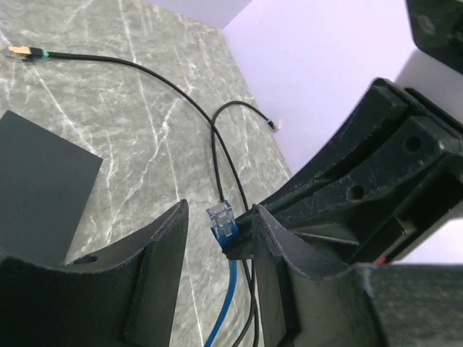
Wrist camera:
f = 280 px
how far the plug at (223, 223) from gripper fingers
(Unit: inches) Answer in JSON.
=> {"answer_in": 0.3}
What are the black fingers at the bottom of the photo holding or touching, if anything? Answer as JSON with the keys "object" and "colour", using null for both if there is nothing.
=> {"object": "cable connector", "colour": "blue"}
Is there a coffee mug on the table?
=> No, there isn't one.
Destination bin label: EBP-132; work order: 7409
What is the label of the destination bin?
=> EBP-132
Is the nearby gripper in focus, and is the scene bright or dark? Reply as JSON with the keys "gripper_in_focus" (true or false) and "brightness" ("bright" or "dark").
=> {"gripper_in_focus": true, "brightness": "bright"}
